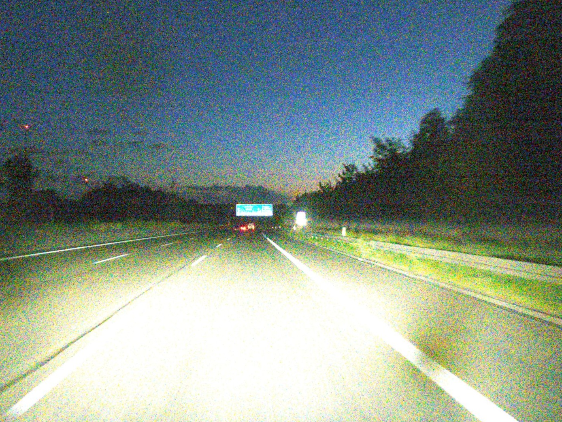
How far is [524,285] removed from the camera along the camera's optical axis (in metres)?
13.4

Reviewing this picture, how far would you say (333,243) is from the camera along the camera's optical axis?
131 feet

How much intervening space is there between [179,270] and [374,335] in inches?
463

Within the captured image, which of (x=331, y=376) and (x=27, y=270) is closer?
(x=331, y=376)

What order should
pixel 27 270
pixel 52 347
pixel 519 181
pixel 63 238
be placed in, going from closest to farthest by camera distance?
pixel 52 347
pixel 27 270
pixel 519 181
pixel 63 238

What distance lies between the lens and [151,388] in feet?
19.5

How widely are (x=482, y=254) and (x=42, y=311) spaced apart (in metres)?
10.2

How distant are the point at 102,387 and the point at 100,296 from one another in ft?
24.0

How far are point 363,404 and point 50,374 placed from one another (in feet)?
9.98

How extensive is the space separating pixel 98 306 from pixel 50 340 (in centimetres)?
327

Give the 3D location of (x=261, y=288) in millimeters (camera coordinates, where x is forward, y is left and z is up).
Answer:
(15137, 453, -1716)

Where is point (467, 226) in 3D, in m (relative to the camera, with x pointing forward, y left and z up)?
(24.03, -6.79, -0.55)

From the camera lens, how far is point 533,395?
595 cm

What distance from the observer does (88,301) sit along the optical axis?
39.6 ft

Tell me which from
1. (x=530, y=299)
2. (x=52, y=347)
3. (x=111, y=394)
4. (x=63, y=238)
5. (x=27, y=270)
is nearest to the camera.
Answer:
(x=111, y=394)

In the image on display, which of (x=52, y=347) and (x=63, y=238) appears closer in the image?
(x=52, y=347)

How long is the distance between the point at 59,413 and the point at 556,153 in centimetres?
1603

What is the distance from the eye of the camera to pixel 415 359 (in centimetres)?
750

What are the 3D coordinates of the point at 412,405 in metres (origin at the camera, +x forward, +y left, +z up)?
(5.56, -1.11, -1.57)

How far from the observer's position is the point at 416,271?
66.4 feet

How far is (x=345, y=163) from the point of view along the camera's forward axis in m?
60.8

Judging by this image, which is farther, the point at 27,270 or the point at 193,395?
the point at 27,270

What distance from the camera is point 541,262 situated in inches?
555
